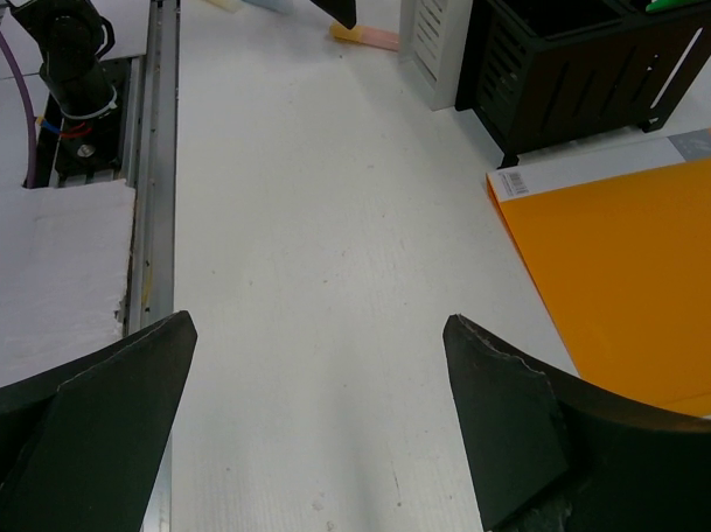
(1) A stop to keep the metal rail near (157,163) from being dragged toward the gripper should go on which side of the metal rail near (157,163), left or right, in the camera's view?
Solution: right
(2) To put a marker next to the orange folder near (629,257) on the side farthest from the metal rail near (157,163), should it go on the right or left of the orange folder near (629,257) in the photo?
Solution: right
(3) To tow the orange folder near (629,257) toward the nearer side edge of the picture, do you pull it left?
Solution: no
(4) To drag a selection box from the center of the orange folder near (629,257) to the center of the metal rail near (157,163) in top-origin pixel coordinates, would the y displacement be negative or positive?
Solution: negative
